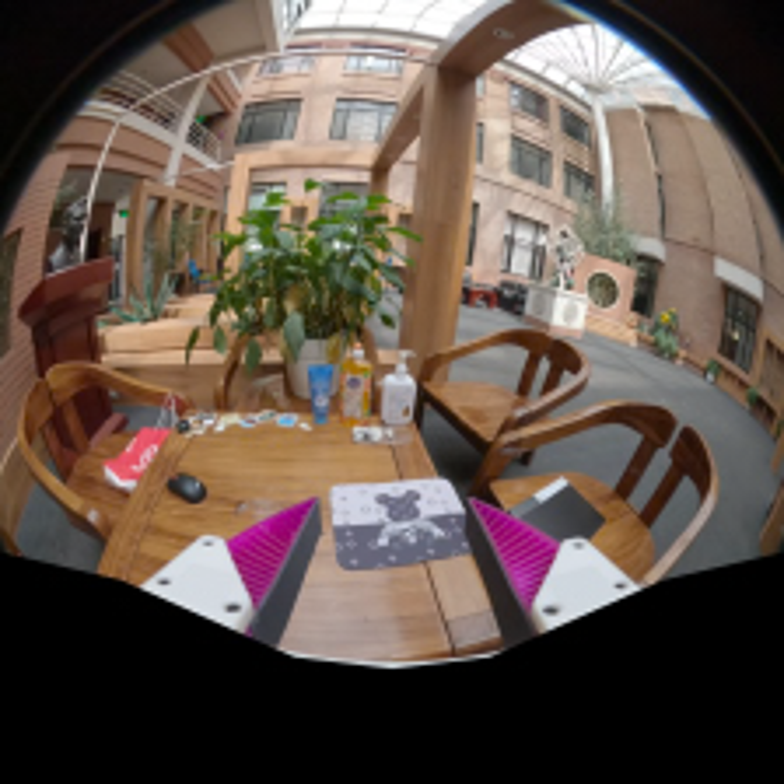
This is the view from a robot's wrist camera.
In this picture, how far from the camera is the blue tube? 0.760 m
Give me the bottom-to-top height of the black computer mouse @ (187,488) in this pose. 0.026 m
